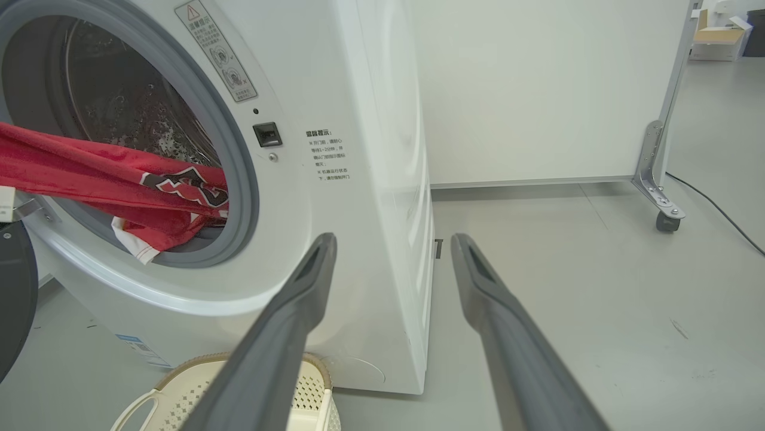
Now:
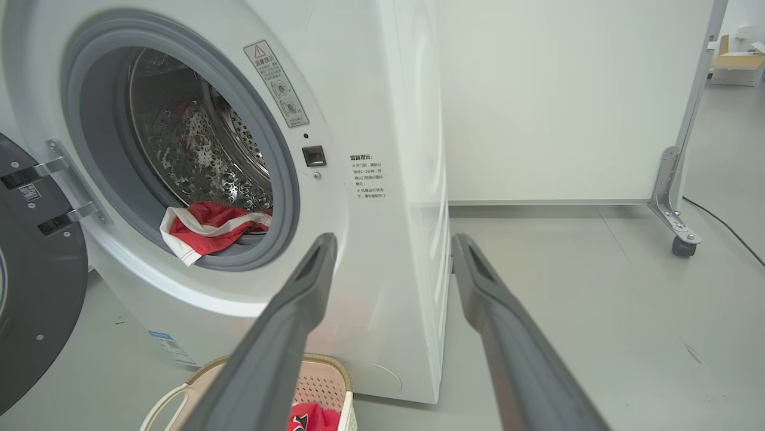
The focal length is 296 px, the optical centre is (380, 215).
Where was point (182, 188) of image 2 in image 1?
hidden
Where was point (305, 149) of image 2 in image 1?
[256, 127]
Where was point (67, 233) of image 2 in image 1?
[7, 235]
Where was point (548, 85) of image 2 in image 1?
[529, 59]
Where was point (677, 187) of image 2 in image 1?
[660, 162]
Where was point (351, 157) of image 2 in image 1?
[307, 133]
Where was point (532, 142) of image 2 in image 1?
[515, 120]
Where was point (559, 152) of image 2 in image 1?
[542, 130]
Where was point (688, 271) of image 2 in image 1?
[673, 246]
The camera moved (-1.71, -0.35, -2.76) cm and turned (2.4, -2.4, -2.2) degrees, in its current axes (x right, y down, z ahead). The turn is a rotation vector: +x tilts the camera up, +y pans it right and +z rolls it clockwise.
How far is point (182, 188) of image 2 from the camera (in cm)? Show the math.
Same point in image 1: hidden, so can't triangulate
Depth ~ 42.9 cm
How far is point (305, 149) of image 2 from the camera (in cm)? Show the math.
Same point in image 1: (256, 127)
Lens distortion: small
Corrected for the turn = (256, 127) rotated by (-2.4, 2.4, 2.2) degrees = (275, 137)
Disparity in x = 275 - 305 = -30 px
Pixels from centre = 275 - 380 = -105 px
Depth = (focal length * move right - pixels from centre * move ahead) / disparity = (296 * (-1.71) - (-105) * (-2.76)) / (-30) = (-506.16 - 289.8) / (-30) = -795.96 / (-30) = 26.5 cm
